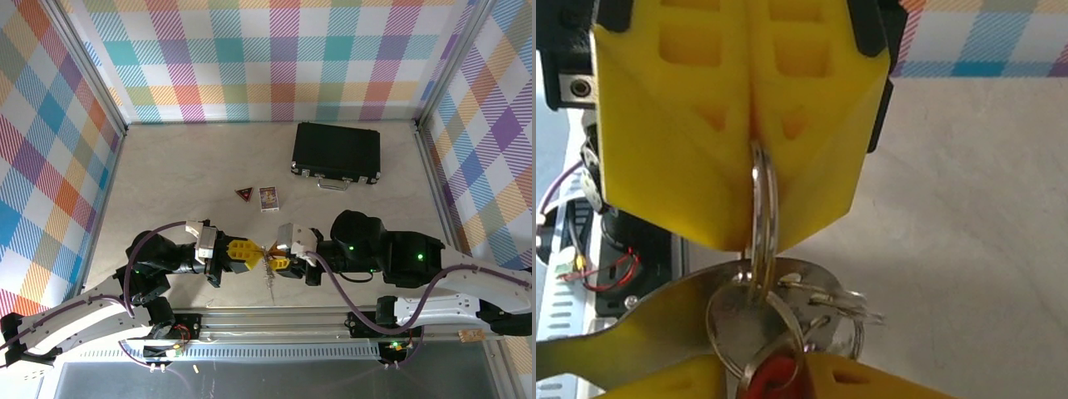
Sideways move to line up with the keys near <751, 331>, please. 2 mm to the left
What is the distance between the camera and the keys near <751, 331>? ~90 mm
